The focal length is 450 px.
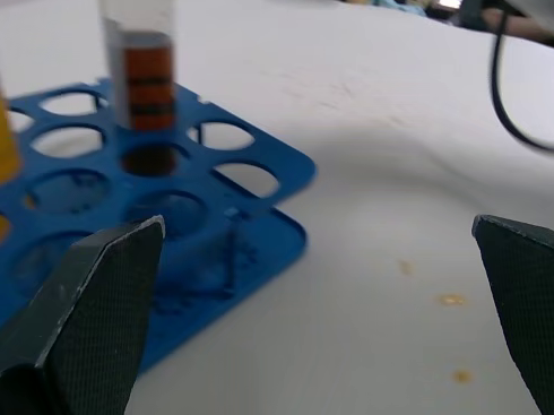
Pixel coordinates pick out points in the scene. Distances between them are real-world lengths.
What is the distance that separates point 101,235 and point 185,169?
11.0 cm

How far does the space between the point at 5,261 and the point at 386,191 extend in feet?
0.632

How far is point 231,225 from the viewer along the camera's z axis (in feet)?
0.497

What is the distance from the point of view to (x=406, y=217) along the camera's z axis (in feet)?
0.782

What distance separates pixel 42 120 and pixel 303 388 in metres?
0.156

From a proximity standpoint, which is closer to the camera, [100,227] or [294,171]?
[100,227]

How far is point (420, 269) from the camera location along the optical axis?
0.208 m

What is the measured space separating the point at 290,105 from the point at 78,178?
19.2cm

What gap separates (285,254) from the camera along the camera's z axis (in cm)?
20.0

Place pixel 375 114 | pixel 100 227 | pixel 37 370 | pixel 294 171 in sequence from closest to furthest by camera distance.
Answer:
pixel 37 370 → pixel 100 227 → pixel 294 171 → pixel 375 114

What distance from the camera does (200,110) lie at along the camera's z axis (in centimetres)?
21.5

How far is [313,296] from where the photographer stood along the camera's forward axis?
0.620 ft

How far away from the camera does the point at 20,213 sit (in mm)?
144

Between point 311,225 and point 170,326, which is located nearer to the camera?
point 170,326

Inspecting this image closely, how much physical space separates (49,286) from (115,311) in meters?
0.012

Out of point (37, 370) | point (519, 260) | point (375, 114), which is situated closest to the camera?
point (37, 370)

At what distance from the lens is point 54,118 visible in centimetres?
19.6

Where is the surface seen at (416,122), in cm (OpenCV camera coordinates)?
(10.6, -6.5, 33.6)

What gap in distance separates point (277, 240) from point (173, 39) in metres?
0.099

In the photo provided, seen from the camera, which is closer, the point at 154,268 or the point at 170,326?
the point at 154,268

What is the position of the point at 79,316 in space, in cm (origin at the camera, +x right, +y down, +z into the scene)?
(-2.8, 1.6, 6.4)

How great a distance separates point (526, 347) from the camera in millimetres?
82

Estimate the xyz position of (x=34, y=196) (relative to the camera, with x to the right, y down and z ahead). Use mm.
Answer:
(-93, -4, 170)
